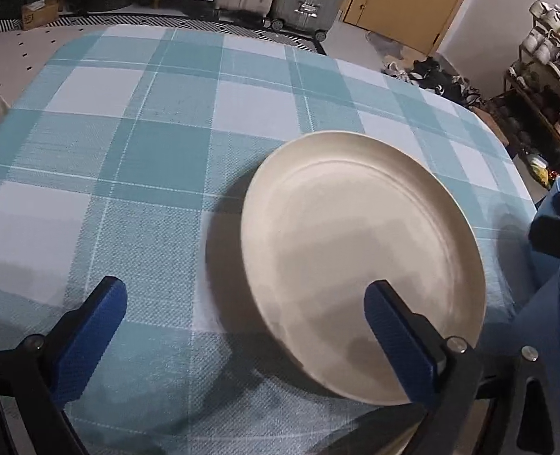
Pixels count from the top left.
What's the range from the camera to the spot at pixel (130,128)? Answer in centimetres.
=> 21.3 cm.
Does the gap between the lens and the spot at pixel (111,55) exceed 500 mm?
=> No.
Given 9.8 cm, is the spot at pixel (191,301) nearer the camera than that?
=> No.
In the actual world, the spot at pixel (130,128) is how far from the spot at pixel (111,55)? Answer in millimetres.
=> 135 mm.
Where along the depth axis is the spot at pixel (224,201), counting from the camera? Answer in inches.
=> 8.2 in.
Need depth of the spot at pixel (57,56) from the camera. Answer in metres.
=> 0.230 m.
